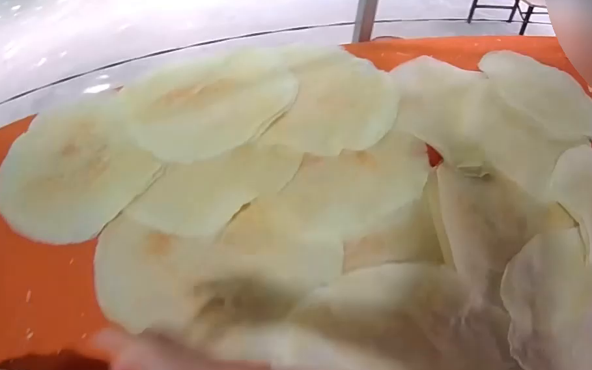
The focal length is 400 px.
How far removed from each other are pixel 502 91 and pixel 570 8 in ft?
0.95

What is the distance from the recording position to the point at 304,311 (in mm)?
525

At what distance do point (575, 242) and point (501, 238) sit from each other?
174mm

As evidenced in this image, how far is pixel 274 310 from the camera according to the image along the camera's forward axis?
0.53 m

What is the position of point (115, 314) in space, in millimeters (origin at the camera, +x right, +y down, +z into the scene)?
(-255, 175, 497)

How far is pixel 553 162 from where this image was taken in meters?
0.75

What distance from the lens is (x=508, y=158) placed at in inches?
29.33

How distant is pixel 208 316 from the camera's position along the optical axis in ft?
1.67

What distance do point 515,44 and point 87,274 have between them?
1341 millimetres

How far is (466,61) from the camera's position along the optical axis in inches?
38.98

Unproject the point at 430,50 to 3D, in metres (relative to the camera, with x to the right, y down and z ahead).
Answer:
(0.362, -0.377, 1.018)

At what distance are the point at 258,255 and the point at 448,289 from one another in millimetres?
290

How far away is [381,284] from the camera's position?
0.56m

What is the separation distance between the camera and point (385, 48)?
3.240 feet

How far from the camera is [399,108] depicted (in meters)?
0.82

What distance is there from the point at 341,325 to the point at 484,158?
46.2 cm

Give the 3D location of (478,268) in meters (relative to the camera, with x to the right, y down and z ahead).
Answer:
(0.291, 0.132, 0.584)

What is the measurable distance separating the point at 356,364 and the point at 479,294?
0.752 ft
